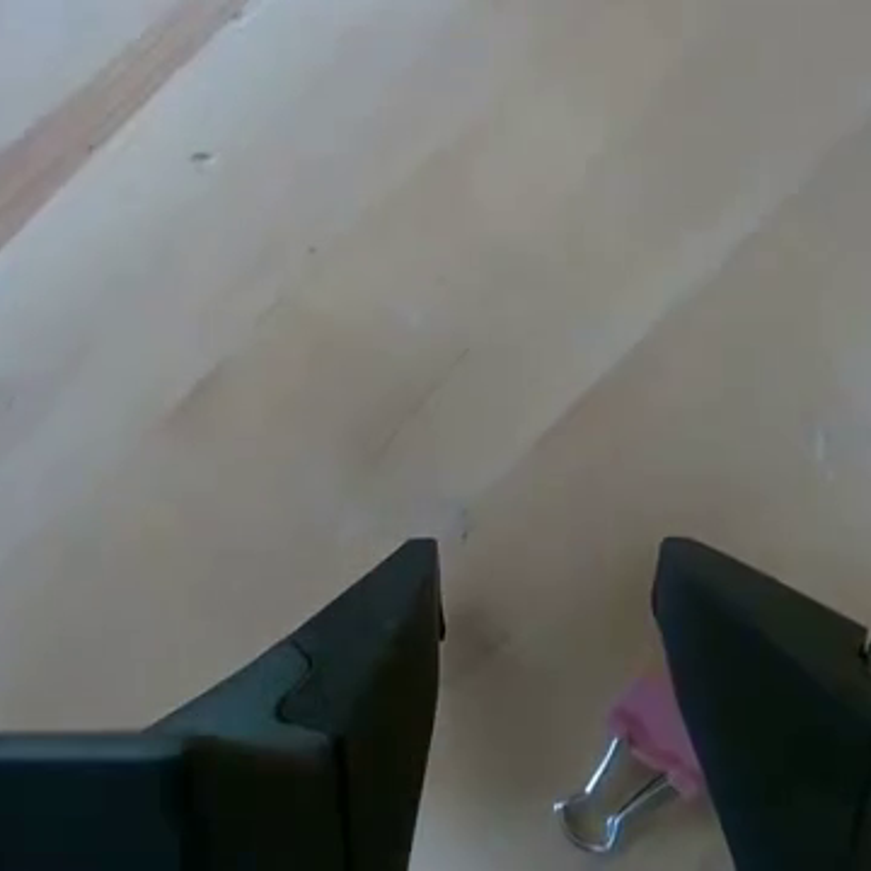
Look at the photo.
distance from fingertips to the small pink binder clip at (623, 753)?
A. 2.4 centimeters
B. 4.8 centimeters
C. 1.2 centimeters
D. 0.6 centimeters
A. 2.4 centimeters

